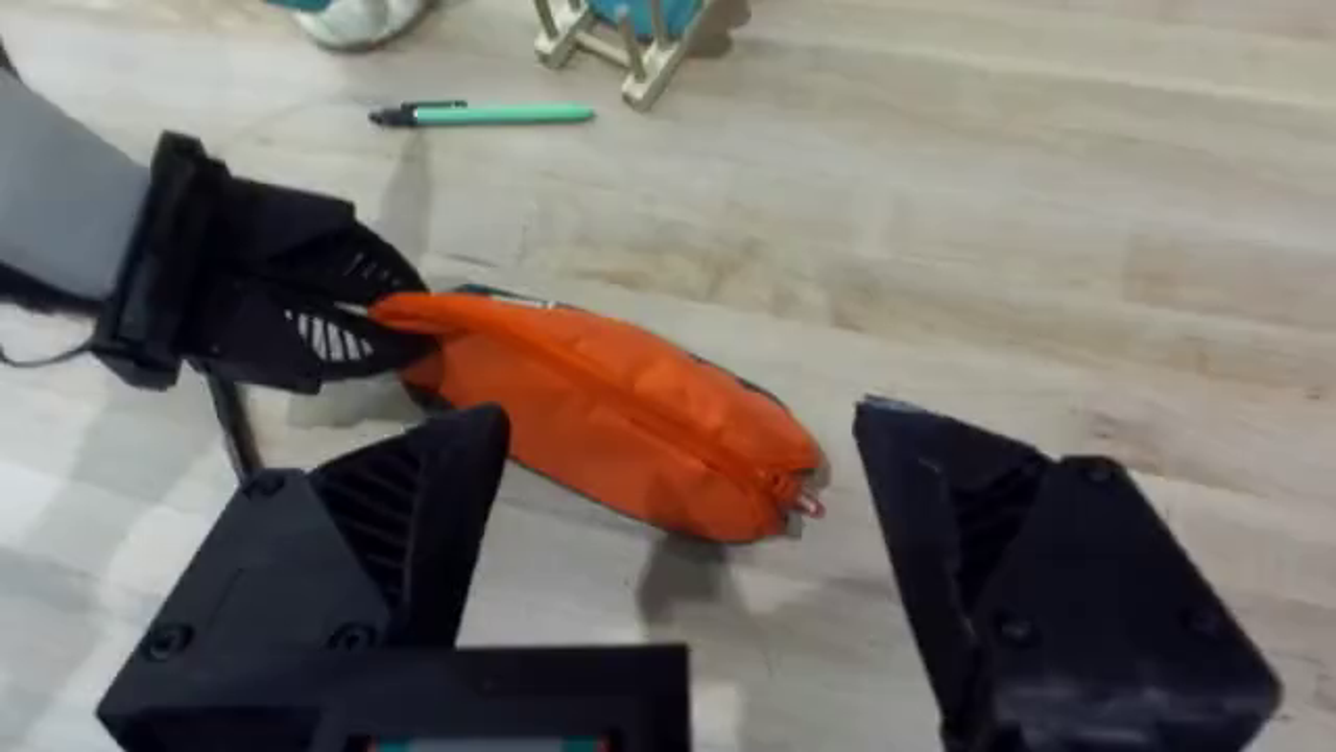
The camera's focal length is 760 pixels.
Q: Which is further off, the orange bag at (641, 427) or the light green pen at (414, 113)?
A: the light green pen
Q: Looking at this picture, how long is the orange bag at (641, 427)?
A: approximately 21cm
